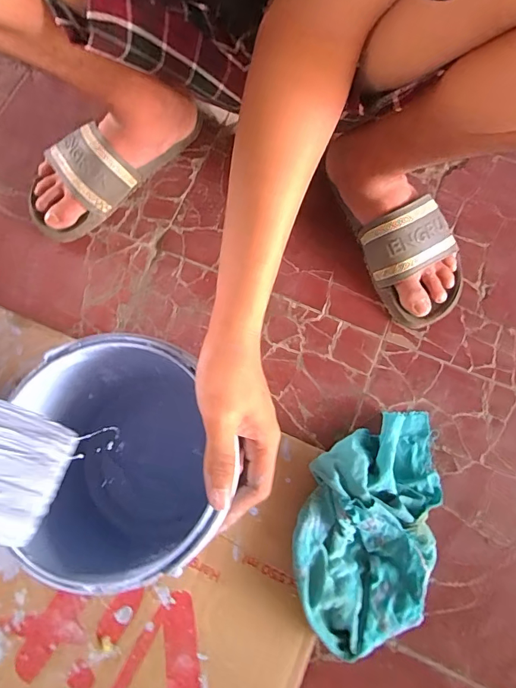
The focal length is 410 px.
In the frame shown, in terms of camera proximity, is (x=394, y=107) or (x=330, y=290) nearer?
(x=394, y=107)

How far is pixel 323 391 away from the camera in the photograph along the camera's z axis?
1.653ft

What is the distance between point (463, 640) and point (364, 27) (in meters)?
0.567

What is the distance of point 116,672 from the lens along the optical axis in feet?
1.393

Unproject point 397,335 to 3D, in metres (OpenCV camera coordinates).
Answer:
(0.177, -0.010, 0.521)

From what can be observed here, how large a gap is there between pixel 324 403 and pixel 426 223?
0.246m

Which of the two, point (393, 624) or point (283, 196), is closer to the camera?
point (283, 196)

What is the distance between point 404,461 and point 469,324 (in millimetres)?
197

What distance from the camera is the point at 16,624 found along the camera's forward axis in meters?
0.437

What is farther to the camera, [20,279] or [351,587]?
[20,279]

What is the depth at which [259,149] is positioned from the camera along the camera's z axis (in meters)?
0.298

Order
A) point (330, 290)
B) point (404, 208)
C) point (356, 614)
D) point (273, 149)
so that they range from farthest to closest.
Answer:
1. point (330, 290)
2. point (404, 208)
3. point (356, 614)
4. point (273, 149)

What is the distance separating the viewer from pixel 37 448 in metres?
0.214

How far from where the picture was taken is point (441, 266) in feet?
1.664

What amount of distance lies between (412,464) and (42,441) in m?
0.406

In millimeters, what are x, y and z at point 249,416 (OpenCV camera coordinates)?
(-6, 53, 302)

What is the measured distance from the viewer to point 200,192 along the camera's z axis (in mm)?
578

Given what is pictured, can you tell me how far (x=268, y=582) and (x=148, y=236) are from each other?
1.482 feet

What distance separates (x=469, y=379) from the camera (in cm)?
50.5

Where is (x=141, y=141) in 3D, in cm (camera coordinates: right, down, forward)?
(-14.5, -25.1, 50.8)

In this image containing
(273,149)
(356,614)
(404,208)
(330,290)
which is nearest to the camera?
(273,149)

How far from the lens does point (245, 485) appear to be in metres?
0.312

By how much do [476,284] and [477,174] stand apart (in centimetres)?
16.8
